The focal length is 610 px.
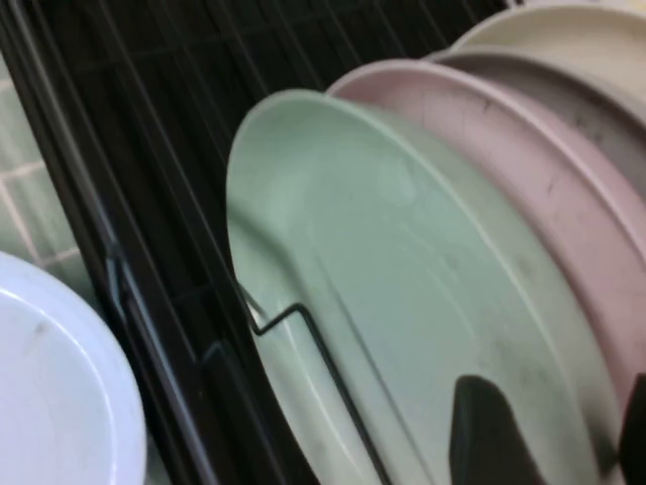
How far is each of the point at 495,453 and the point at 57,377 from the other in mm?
252

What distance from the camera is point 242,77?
0.367 meters

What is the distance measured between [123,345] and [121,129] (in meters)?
0.116

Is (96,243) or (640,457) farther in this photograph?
(96,243)

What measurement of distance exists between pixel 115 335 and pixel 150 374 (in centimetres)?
3.0

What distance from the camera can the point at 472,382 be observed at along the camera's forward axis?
0.108 metres

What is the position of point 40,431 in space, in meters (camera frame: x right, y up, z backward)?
(-0.124, -0.083, -0.279)

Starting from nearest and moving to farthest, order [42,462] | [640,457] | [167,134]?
1. [640,457]
2. [42,462]
3. [167,134]

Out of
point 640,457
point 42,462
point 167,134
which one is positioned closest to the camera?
point 640,457

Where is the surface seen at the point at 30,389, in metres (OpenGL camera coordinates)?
(-0.131, -0.065, -0.283)

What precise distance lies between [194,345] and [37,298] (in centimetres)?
7.6

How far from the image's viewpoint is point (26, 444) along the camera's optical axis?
0.905 feet

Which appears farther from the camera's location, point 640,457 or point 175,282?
point 175,282

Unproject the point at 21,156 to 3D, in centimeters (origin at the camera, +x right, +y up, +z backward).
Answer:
(-15.9, 5.1, -33.3)

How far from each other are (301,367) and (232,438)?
0.155ft

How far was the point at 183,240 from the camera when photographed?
0.323 metres

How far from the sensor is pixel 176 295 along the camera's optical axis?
31.1cm

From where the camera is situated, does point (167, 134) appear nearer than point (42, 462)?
No

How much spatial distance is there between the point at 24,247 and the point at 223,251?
0.332ft

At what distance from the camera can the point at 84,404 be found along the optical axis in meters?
0.286

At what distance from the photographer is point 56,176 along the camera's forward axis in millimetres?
321

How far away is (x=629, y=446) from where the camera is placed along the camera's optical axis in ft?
0.378

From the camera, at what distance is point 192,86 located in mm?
355
